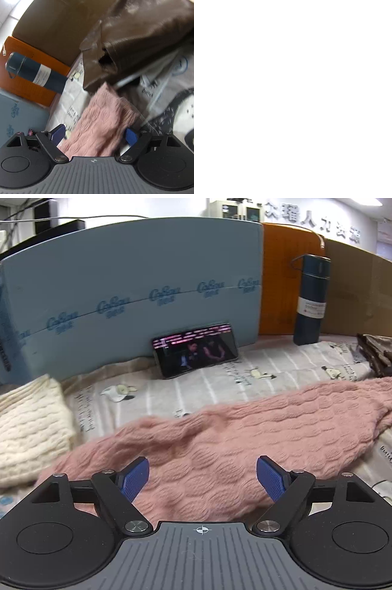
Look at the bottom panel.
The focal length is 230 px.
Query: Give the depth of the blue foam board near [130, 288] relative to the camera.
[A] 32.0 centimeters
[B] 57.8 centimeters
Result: [A] 32.0 centimeters
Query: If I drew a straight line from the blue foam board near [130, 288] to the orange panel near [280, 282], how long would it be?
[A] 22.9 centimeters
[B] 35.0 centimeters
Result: [B] 35.0 centimeters
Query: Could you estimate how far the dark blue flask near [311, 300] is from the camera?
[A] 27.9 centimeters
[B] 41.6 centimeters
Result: [B] 41.6 centimeters
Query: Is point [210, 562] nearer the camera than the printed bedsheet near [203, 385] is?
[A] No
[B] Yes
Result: [B] Yes
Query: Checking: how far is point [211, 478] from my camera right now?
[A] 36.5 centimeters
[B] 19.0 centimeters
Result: [B] 19.0 centimeters
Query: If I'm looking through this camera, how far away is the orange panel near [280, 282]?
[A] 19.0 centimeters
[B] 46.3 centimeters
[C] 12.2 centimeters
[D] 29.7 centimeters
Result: [B] 46.3 centimeters
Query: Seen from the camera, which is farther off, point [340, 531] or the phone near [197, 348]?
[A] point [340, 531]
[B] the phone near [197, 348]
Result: [B] the phone near [197, 348]
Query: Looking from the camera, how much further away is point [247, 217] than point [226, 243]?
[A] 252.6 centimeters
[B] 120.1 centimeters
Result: [A] 252.6 centimeters
